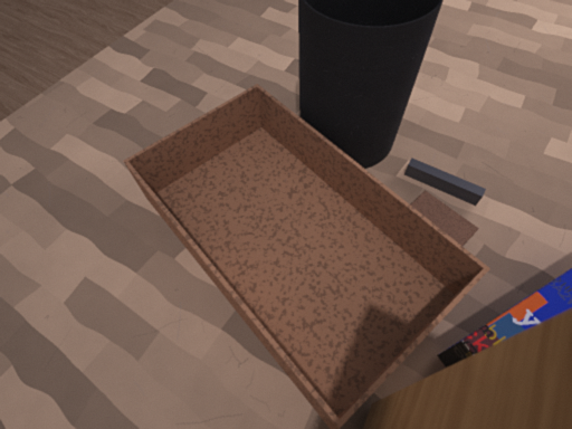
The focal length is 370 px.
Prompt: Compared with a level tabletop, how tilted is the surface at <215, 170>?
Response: 0 deg

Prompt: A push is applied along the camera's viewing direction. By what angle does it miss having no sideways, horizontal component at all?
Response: 32 deg

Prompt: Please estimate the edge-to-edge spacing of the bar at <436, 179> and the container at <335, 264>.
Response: 6cm

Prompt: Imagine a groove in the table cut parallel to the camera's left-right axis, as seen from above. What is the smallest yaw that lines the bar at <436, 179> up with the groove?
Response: 32 deg

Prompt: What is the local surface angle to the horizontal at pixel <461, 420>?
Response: 90 deg

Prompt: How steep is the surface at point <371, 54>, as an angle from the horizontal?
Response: 90 deg

